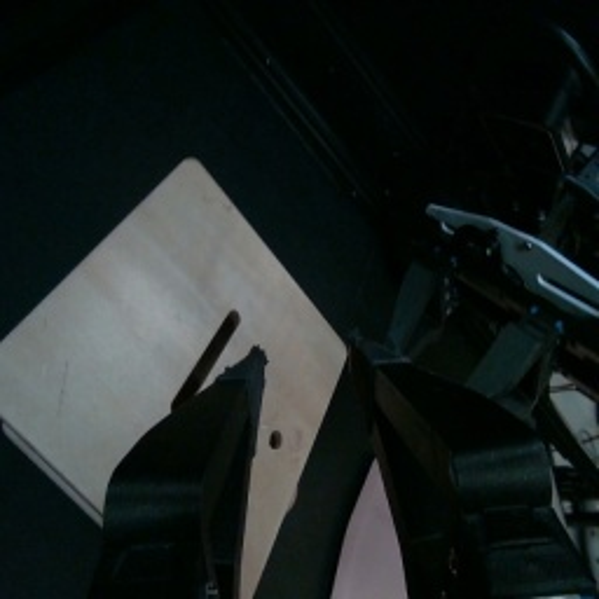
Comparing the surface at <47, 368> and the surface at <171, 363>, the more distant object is the surface at <171, 363>.
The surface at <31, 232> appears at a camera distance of 29.1 cm.
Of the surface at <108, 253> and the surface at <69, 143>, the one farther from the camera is the surface at <69, 143>.
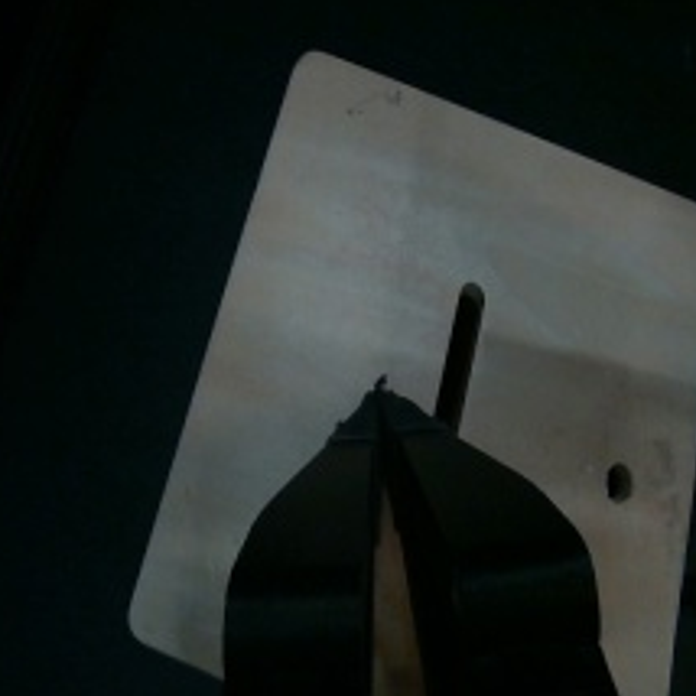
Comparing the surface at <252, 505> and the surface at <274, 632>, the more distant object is the surface at <252, 505>.
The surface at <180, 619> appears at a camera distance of 14.5 cm.
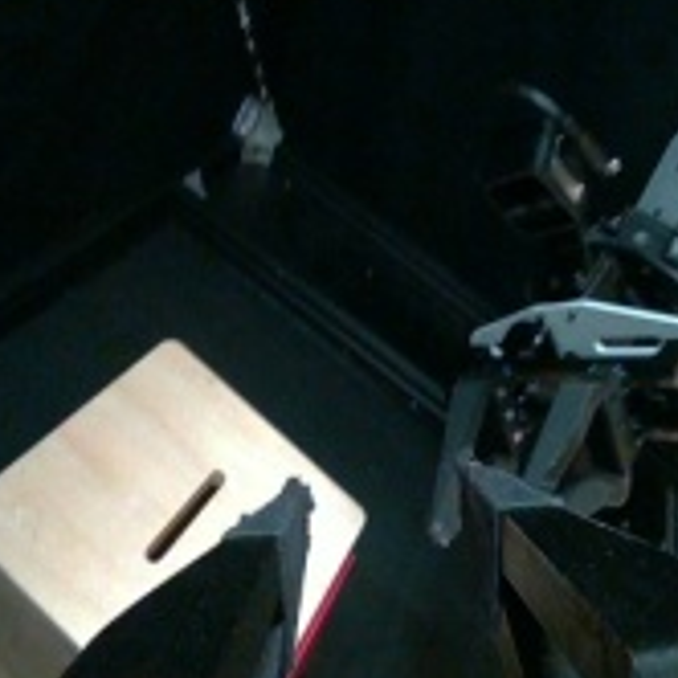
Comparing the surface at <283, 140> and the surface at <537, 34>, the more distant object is the surface at <283, 140>.
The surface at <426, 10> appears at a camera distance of 73.8 cm.
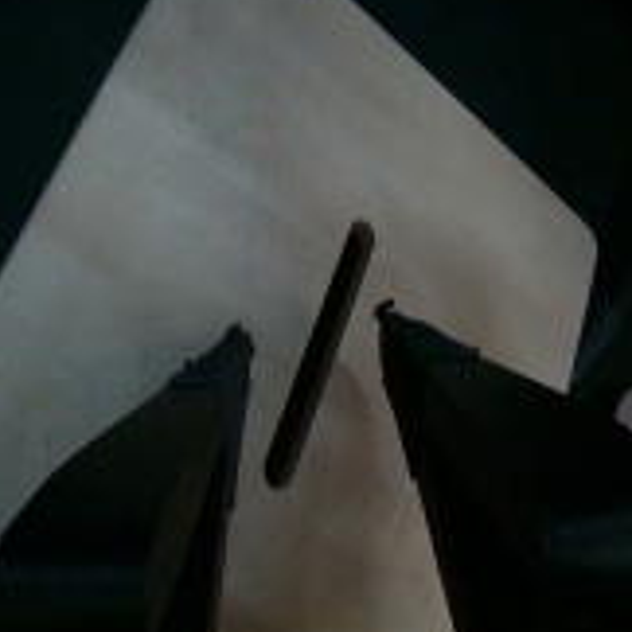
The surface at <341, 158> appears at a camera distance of 18.2 cm.
